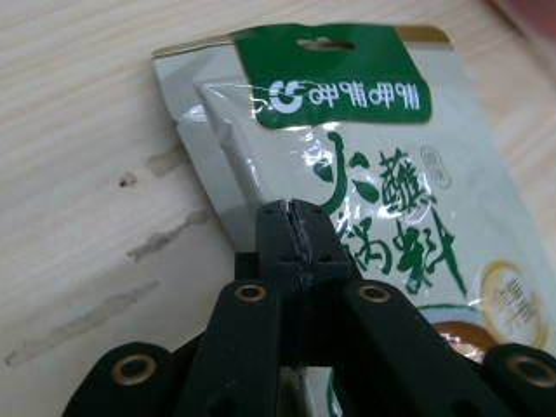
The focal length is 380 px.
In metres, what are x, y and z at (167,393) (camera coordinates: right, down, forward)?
(-0.016, 0.026, 0.052)

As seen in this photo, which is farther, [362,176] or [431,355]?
[362,176]

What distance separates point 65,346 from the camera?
11.0 centimetres

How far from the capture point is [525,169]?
15.5 centimetres

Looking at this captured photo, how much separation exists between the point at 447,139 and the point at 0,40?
0.17 meters

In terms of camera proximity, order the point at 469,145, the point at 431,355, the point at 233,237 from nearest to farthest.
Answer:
1. the point at 431,355
2. the point at 233,237
3. the point at 469,145

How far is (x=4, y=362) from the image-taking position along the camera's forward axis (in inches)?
4.17

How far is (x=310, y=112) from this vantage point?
131mm

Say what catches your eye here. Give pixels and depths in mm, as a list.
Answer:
- green-and-white sachet (374, 174): 132 mm

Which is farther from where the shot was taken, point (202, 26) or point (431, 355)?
point (202, 26)

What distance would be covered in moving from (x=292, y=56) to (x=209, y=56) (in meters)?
0.03

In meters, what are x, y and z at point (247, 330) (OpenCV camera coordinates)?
(-0.005, 0.020, 0.060)

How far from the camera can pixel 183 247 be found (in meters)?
0.12

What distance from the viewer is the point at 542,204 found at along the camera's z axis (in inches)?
5.96

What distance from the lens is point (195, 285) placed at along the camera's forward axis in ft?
0.40

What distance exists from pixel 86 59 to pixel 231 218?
0.287ft

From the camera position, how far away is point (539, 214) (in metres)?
0.15

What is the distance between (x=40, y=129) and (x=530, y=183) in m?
0.18
